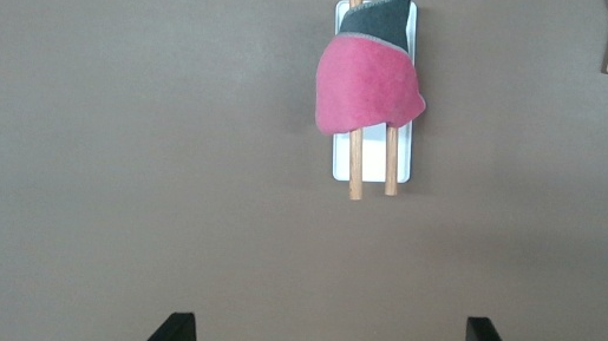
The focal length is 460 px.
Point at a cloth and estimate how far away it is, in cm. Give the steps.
Position in the image: (366, 80)
Opposite edges: (357, 6), (371, 125)
Span in the image = sqrt((371 - 357)^2 + (125 - 6)^2) = 120 px
True span ≈ 12.6 cm
Distance = focal length * true span / span in the image = 460 * 12.6 / 120 = 48.3 cm
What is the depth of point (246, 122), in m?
0.639
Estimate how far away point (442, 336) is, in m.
0.665
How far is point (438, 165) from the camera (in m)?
0.633
